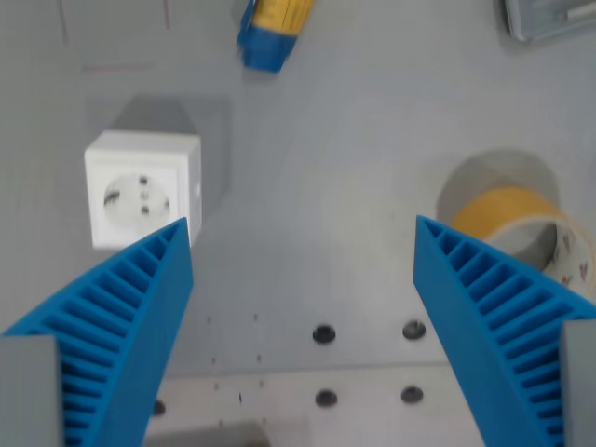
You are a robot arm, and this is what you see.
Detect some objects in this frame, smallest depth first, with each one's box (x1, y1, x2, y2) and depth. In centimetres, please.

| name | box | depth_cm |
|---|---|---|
| blue and yellow connector | [237, 0, 313, 73] | 32.5 |
| gray plastic case | [505, 0, 596, 43] | 33.7 |
| white power socket | [85, 129, 202, 249] | 35.4 |
| yellow tape roll | [452, 187, 596, 298] | 36.5 |

